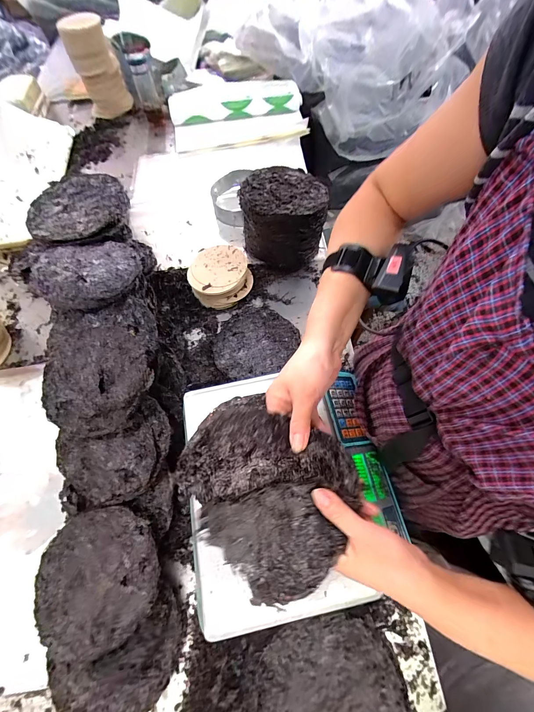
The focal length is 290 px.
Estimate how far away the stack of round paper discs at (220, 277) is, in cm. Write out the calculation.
Edge pixels: (187, 278), (253, 278)
Real span ≈ 17.5 cm
Span in pixels = 253 − 187 = 66 px
Distance = focal length × real span ÷ span in pixels = 290 × 17.5 ÷ 66 = 76.9 cm
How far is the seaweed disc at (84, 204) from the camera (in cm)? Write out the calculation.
Edge pixels: (26, 222), (128, 196)
Real span ≈ 26.7 cm
Span in pixels = √((128 − 26)² + (222 − 196)²) = 105 px
Distance = focal length × real span ÷ span in pixels = 290 × 26.7 ÷ 105 = 73.7 cm
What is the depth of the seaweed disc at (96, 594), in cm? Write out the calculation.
Edge pixels: (96, 509), (96, 659)
Real span ≈ 24.2 cm
Span in pixels = 659 − 509 = 150 px
Distance = focal length × real span ÷ span in pixels = 290 × 24.2 ÷ 150 = 46.8 cm
